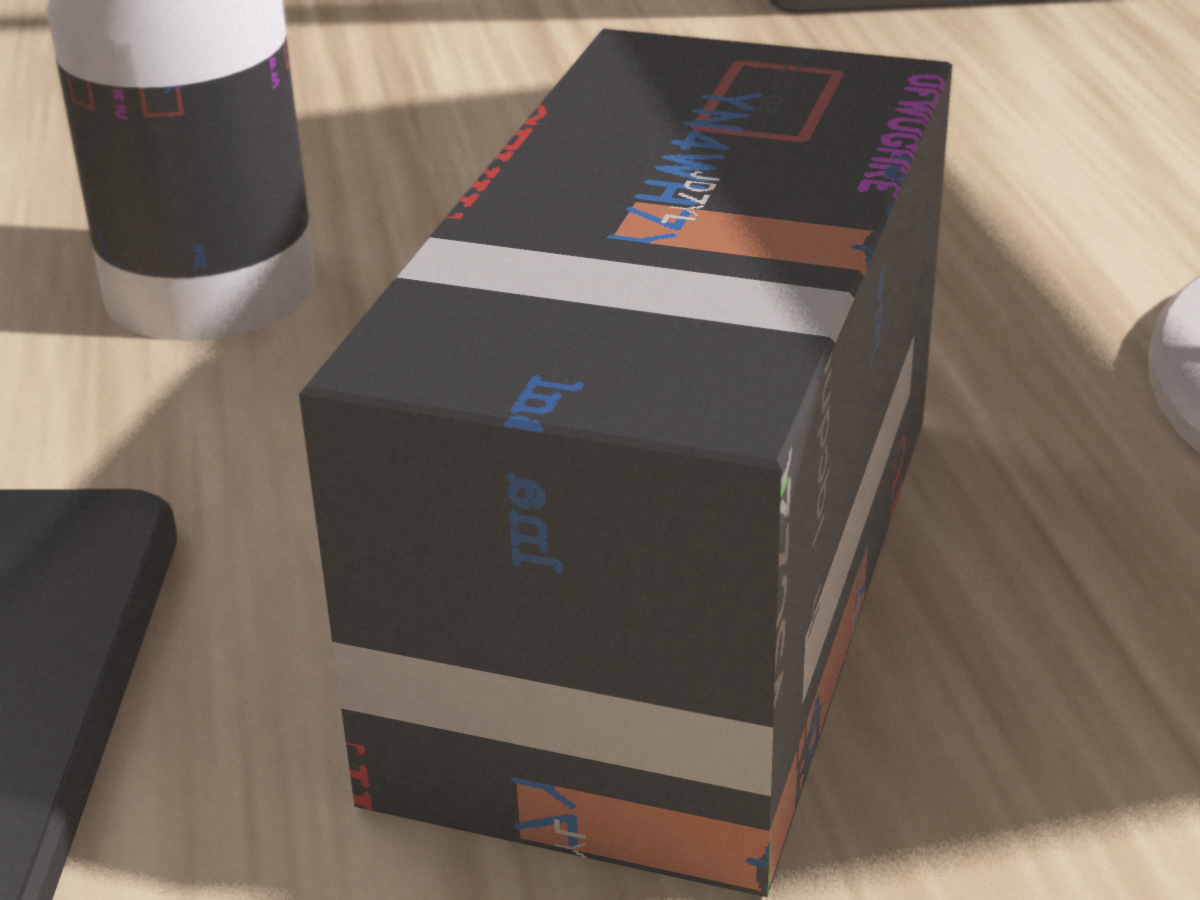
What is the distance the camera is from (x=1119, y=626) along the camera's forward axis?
12.49 inches

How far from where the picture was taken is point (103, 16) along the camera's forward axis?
36.6 cm

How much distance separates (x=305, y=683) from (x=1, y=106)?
0.850 ft

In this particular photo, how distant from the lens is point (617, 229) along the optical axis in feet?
0.913

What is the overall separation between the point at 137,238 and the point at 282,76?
0.044 meters

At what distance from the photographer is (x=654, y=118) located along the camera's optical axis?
0.310 meters

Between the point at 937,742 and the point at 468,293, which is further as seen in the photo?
the point at 937,742

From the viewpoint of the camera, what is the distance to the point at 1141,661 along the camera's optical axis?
1.016 ft

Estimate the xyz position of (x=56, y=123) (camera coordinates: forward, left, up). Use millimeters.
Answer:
(496, 141, 85)

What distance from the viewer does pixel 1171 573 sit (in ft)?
1.078

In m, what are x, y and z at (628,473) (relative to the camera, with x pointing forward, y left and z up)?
(0.235, -0.004, -0.003)

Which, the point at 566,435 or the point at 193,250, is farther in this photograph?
the point at 193,250

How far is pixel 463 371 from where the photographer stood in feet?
0.810

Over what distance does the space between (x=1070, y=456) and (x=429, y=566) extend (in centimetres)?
15.3

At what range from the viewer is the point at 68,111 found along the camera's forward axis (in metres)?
0.386

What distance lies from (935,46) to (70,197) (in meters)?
0.234

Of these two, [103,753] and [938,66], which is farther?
[938,66]
